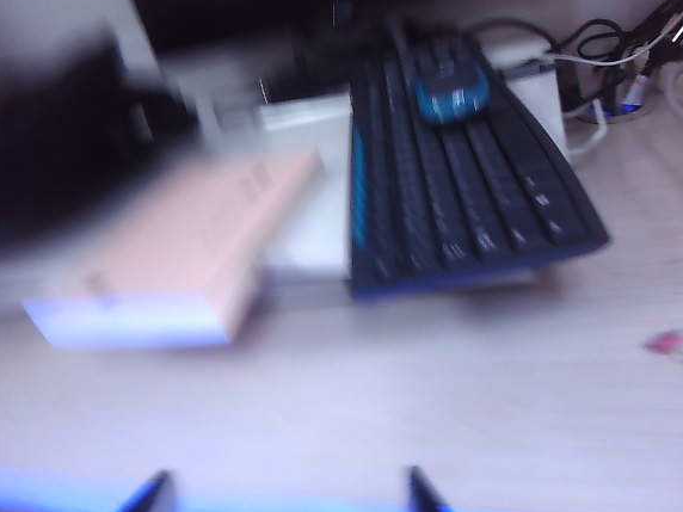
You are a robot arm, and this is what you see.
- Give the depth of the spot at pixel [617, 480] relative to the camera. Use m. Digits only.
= 0.247
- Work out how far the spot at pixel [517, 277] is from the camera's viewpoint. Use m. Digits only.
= 0.370
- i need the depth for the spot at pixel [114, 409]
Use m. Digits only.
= 0.401
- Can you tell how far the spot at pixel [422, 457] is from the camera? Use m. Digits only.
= 0.288
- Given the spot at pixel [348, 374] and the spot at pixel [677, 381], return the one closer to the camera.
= spot at pixel [677, 381]
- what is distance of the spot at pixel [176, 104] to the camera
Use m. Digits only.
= 0.615
